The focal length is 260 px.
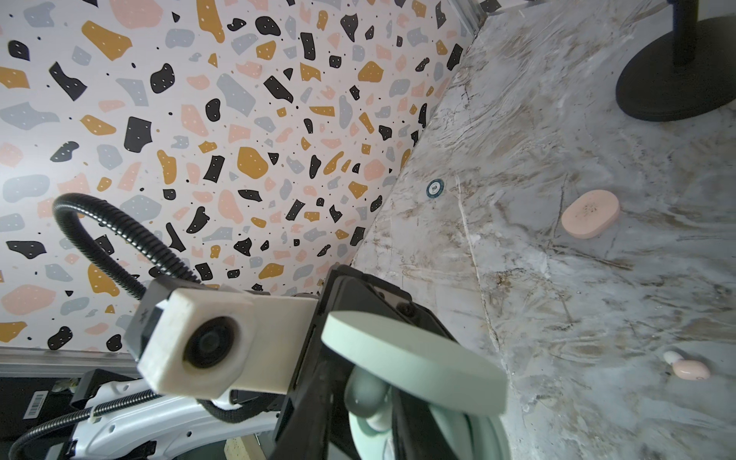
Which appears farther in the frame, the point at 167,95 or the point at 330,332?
the point at 167,95

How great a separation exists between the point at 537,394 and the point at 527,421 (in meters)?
0.032

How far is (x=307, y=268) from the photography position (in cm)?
70.0

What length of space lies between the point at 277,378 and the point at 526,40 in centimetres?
65.2

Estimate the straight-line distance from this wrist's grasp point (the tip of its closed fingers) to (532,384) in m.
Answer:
0.337

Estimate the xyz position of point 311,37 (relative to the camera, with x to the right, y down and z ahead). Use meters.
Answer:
(-0.101, -0.353, 0.510)

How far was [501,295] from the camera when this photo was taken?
38.0 centimetres

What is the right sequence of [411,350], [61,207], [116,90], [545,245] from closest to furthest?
[411,350], [61,207], [545,245], [116,90]

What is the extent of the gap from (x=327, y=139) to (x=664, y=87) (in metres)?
0.529

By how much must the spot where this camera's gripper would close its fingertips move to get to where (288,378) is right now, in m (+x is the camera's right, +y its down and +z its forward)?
(-0.041, 0.030, 0.052)

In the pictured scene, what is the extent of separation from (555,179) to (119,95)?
697 mm

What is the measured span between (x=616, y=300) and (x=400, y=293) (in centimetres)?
28.5

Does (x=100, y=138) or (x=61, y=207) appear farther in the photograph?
(x=100, y=138)

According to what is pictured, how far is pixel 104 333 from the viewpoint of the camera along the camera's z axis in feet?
1.737

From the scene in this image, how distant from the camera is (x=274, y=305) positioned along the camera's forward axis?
0.440 feet

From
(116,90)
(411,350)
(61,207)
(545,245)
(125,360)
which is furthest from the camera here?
(125,360)

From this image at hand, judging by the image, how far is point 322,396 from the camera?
7.5cm

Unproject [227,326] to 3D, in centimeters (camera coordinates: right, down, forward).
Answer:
(-5.5, 3.7, 10.5)

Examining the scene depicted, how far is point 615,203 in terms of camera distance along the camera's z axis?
29.8cm

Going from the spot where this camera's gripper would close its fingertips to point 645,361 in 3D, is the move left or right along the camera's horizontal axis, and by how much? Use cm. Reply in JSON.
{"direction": "right", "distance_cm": 28.8}

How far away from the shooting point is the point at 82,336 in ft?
1.685

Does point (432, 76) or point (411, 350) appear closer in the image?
point (411, 350)

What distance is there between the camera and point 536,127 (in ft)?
1.387

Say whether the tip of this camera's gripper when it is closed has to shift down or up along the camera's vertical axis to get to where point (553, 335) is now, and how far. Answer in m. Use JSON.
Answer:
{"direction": "down", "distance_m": 0.076}

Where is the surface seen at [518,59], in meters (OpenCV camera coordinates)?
(0.298, -0.301, 0.491)

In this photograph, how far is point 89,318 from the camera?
50.9 centimetres

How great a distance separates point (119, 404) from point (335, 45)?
2.038 ft
